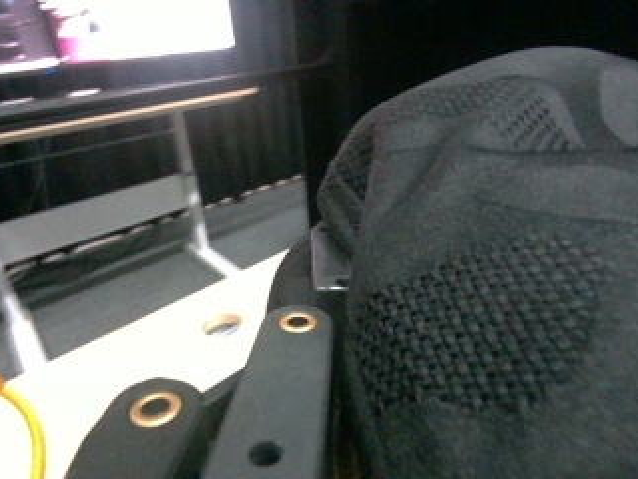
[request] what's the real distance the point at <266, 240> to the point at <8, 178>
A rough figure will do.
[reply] 105 centimetres
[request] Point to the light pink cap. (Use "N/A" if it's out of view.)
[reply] N/A
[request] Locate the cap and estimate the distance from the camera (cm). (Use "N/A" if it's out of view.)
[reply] <533, 278>, 6 centimetres
